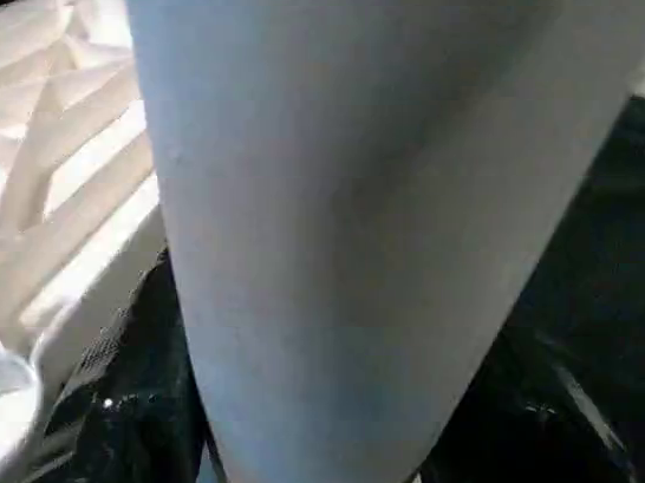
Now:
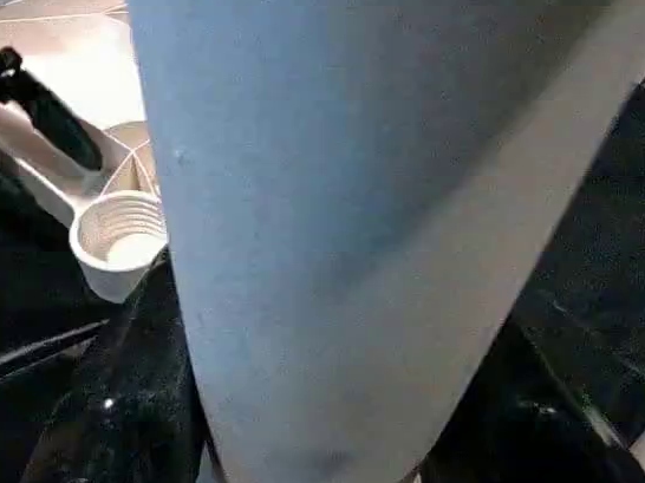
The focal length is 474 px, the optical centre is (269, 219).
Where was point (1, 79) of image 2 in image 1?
out of view
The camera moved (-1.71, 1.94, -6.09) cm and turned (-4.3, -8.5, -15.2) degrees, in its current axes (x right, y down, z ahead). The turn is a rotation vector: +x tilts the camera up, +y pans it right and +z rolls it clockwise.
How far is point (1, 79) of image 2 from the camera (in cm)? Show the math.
Match in image 1: out of view, so can't triangulate
Depth ~ 28.5 cm
